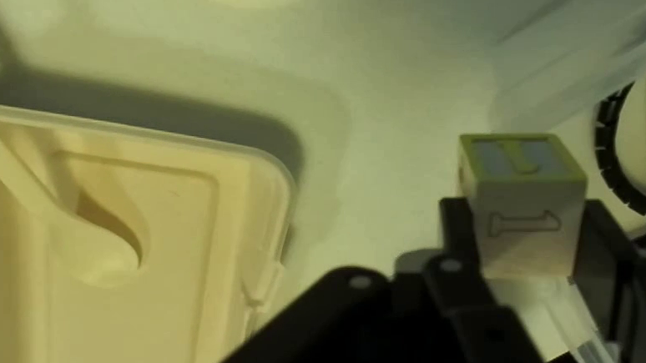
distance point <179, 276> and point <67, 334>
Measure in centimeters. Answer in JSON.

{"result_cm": 8}

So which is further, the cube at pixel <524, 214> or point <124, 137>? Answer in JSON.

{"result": "point <124, 137>"}

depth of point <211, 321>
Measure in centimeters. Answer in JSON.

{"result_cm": 36}

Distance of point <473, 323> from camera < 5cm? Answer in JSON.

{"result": false}

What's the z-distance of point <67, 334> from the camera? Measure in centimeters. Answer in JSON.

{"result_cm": 37}

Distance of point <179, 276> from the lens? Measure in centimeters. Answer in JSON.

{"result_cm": 34}

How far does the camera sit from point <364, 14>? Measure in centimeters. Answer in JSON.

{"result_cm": 27}

